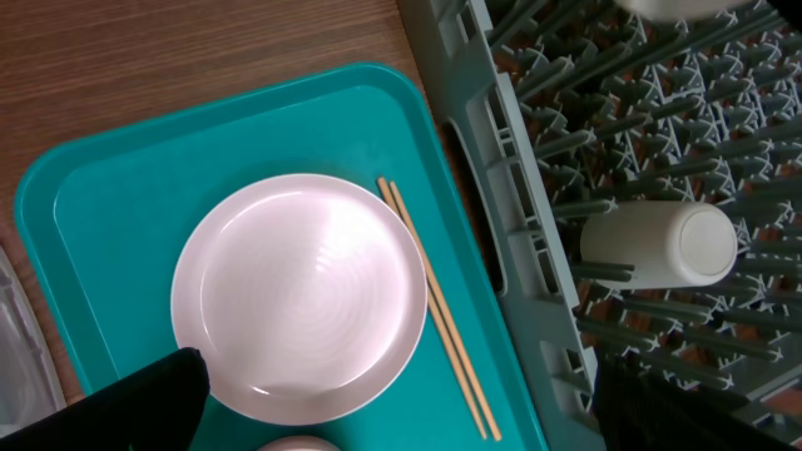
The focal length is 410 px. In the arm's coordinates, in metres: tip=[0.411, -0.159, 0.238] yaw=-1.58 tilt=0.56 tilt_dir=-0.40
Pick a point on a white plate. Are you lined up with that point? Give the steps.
White plate: at (298, 302)
Spot straight below the gripper: (331, 286)
Offset right in the image: about -0.025 m
Offset up in the image: about -0.012 m
Image right, in the arm's axes = (cos(yaw), sin(yaw)) = (cos(-1.58), sin(-1.58)) = (-0.009, -1.000)
Image up, in the arm's axes = (-sin(yaw), cos(yaw)) = (1.000, -0.009)
Move = offset right * image right + offset up * image up = -0.025 * (-0.009, -1.000) + (-0.012) * (1.000, -0.009) = (-0.012, 0.025) m
Goal = tip + move = (0.411, -0.159) + (-0.012, 0.025) = (0.399, -0.134) m
Length of the move = sqrt((-0.012)^2 + 0.025^2) = 0.028 m
Lined up (within 0.02 m)? 0.028 >= 0.02, so no
